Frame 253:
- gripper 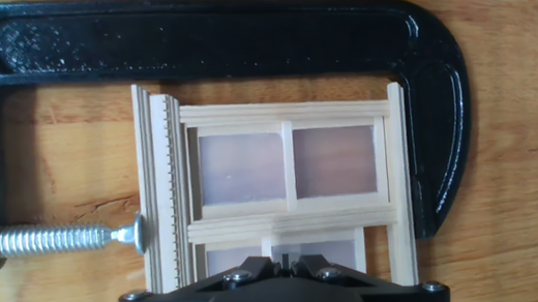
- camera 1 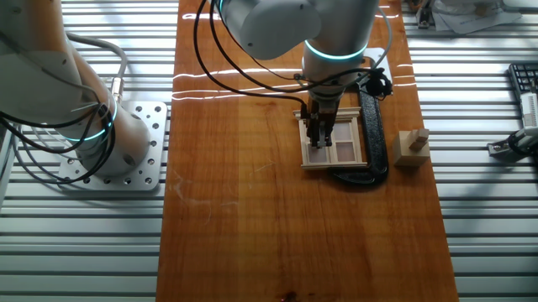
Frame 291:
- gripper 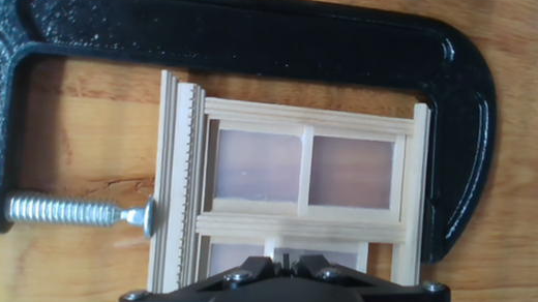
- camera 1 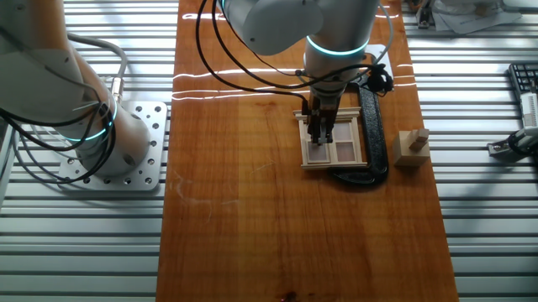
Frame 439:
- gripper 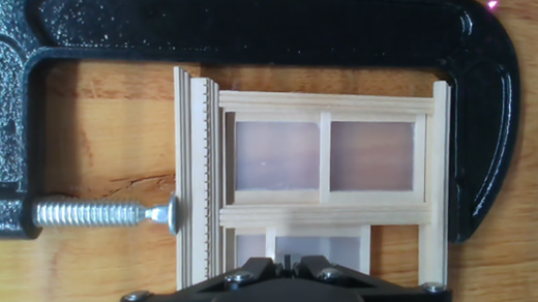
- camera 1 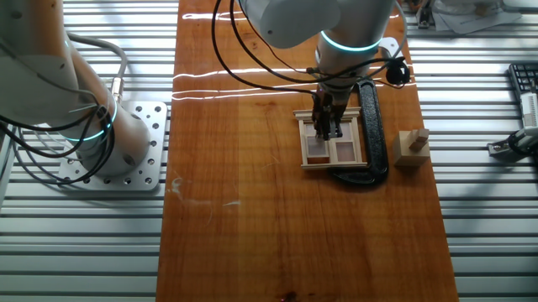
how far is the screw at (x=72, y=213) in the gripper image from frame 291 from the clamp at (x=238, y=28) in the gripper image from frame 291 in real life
about 12.7 cm
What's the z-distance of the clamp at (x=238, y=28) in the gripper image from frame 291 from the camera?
about 25.3 cm
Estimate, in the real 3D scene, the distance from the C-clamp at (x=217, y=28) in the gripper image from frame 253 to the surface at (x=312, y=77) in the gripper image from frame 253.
about 6.2 cm
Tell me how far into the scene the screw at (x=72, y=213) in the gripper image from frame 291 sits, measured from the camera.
about 24.1 cm
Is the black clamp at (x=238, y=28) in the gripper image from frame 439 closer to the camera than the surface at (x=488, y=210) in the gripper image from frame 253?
yes
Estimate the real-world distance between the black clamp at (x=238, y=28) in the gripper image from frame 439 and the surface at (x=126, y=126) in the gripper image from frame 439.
about 8.3 cm
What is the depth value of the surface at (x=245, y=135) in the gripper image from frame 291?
about 26.5 cm
